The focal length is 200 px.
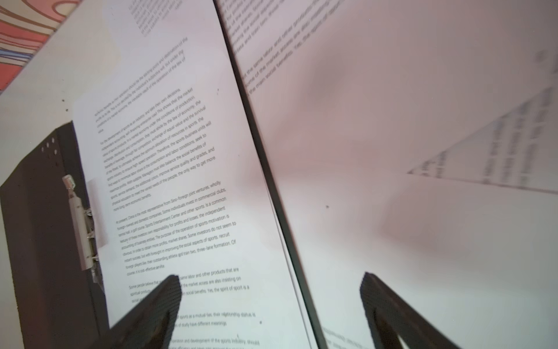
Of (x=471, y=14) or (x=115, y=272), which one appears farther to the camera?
(x=115, y=272)

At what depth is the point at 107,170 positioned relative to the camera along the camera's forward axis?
21.9 centimetres

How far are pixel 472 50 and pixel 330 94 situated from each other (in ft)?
0.234

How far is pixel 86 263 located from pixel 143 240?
69 millimetres

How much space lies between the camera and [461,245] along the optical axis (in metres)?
0.103

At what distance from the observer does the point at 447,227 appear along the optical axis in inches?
4.15

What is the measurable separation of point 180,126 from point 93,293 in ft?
0.723

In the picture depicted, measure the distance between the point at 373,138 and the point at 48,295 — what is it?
43.9cm

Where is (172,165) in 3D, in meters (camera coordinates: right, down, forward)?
(-0.089, -0.008, 0.181)

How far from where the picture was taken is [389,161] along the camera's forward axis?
116mm

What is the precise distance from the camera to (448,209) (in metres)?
0.105

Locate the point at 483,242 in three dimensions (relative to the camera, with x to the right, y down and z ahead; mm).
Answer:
(110, 33, 100)

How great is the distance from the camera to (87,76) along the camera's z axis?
0.233 m

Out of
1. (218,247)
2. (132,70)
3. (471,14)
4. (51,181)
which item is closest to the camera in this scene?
(471,14)

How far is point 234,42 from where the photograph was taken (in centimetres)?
15.4

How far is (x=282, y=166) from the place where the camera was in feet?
0.462

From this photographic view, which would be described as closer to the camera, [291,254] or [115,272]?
[291,254]

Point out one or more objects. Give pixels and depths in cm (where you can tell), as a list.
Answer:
- folder [36,211]
- printed sheet [181,181]: 17.7 cm
